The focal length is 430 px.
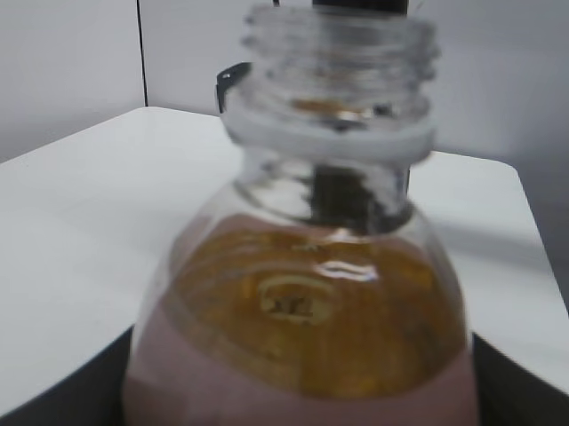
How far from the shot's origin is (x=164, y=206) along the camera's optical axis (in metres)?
0.308

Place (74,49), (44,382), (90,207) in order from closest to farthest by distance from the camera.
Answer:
1. (44,382)
2. (90,207)
3. (74,49)

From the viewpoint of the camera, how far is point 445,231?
0.296 metres

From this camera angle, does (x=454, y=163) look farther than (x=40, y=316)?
Yes

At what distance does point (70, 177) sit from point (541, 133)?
1.288 feet

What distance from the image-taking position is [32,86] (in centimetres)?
40.6

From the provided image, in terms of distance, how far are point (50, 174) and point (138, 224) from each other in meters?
0.101

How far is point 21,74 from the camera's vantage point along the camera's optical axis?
1.293 feet

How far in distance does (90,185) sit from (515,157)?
0.364 m

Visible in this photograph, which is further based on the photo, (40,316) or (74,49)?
(74,49)

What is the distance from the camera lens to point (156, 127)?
0.437m

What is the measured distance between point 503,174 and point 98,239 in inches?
13.05

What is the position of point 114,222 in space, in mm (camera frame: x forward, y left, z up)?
(284, 111, -14)

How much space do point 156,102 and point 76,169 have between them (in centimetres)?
18.9

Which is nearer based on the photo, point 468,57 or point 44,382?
point 44,382

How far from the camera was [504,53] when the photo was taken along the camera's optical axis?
372mm

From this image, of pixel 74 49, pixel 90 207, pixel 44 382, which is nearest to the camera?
pixel 44 382

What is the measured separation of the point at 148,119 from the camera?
1.495ft

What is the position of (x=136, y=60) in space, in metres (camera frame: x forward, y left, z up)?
(0.492, 0.167, 0.156)

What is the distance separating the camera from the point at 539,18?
0.353 metres

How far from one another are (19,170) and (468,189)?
0.350 m

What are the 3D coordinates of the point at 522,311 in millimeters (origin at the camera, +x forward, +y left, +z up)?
(230, -124, -58)

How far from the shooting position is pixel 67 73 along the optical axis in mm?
430
